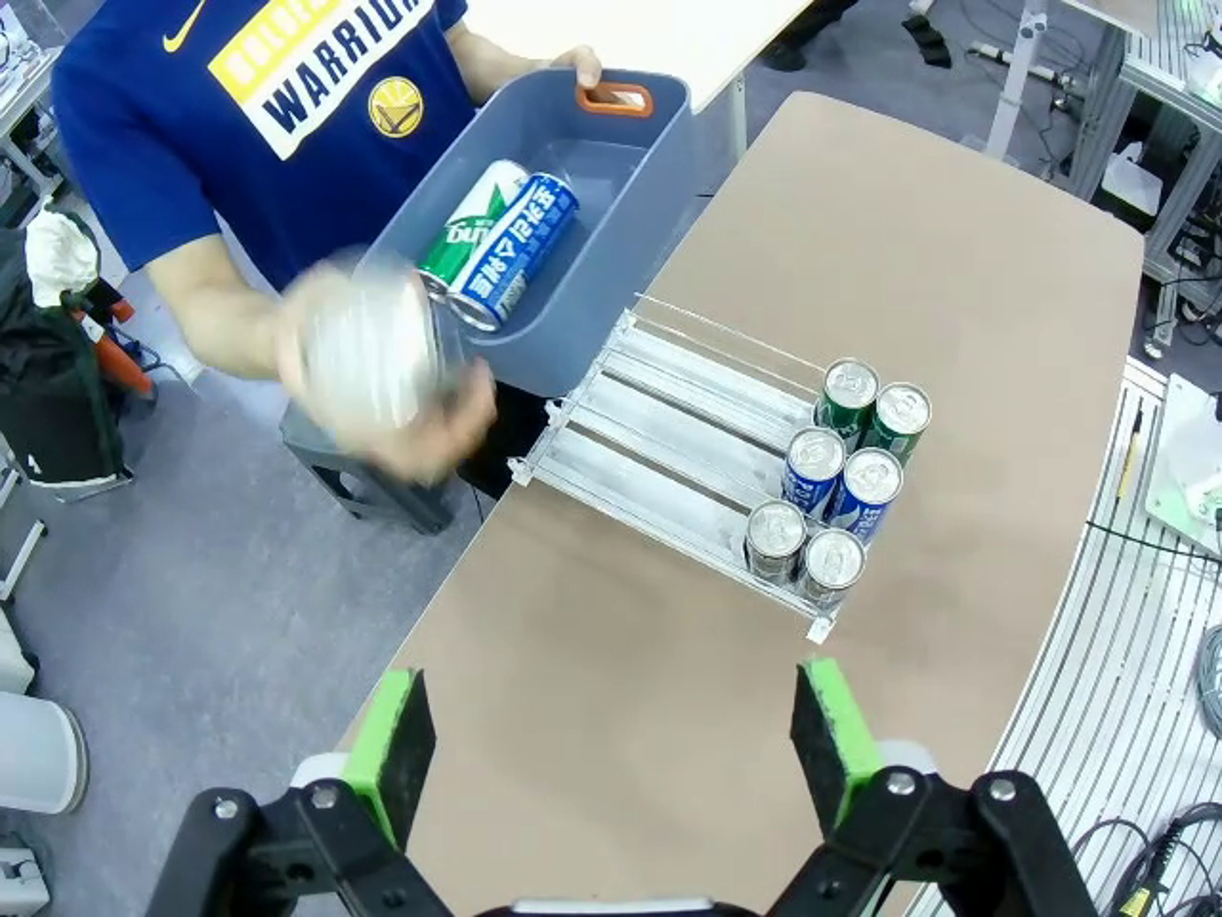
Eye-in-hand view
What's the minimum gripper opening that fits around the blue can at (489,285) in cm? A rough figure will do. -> I'd say 5 cm.
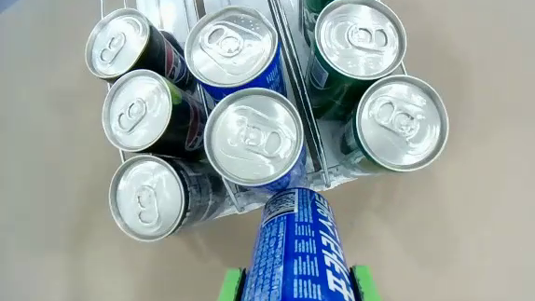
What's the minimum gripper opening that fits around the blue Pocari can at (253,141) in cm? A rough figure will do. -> I'd say 5 cm.
